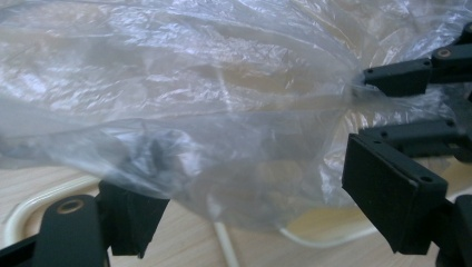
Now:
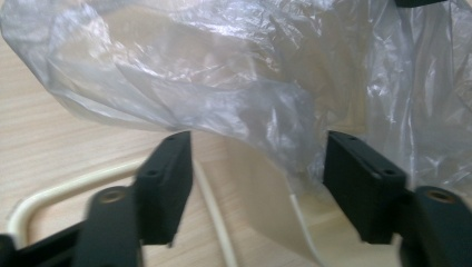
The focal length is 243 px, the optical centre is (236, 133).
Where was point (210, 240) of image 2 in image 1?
[209, 237]
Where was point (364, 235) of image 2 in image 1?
on the gripper
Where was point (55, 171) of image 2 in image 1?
[52, 175]
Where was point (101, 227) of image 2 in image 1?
on the gripper
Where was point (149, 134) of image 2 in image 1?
hidden
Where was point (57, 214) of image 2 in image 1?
hidden
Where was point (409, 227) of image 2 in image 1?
on the gripper
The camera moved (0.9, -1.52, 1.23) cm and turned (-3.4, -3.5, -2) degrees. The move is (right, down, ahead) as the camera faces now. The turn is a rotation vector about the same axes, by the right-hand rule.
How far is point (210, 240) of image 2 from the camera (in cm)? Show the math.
Match in image 1: (209, 237)
Lens distortion: small
With the camera's turn undone = (209, 237) rotated by (3.4, 3.5, 2) degrees = (221, 219)
Parallax in y = 219 - 240 = -21 px
Pixels from centre = 219 - 133 = 86 px
Depth = (focal length * move down - pixels from centre * move ahead) / parallax = (243 * (-1.52) - 86 * 1.23) / (-21) = (-369.36 - 105.78) / (-21) = -475.14 / (-21) = 22.6 cm
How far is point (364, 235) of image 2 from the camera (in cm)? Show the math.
Match in image 1: it moves with the camera, so can't triangulate
Depth ≈ 7.6 cm
